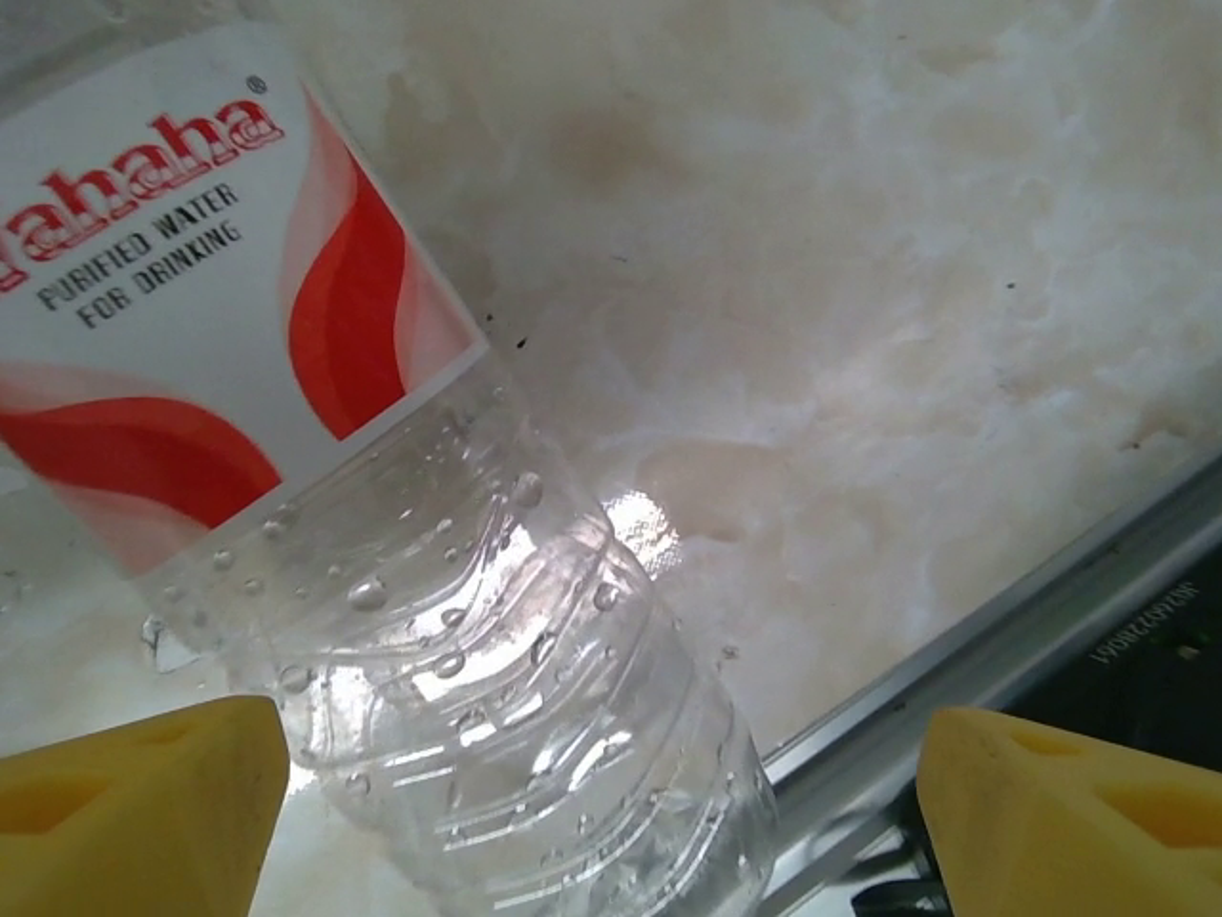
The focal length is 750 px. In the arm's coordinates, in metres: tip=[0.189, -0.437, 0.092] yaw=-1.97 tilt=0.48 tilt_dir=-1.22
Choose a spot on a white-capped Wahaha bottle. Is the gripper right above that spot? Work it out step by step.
White-capped Wahaha bottle: at (249, 381)
Spot straight below the gripper: (480, 580)
Offset right in the image ≈ -0.038 m
Offset up in the image ≈ 0.045 m
Image right, in the arm's axes = (cos(yaw), sin(yaw)) = (cos(-1.97), sin(-1.97)) = (-0.389, -0.921)
Image up, in the arm's axes = (-sin(yaw), cos(yaw)) = (0.921, -0.389)
Move = offset right × image right + offset up × image up = -0.038 × (-0.389, -0.921) + 0.045 × (0.921, -0.389) = (0.056, 0.017) m
New position = tip + move = (0.189, -0.437) + (0.056, 0.017) = (0.245, -0.420) m
Distance to move = √(0.056² + 0.017²) = 0.059 m
Lined up (within 0.02 m)? 0.059 ≥ 0.02, so no
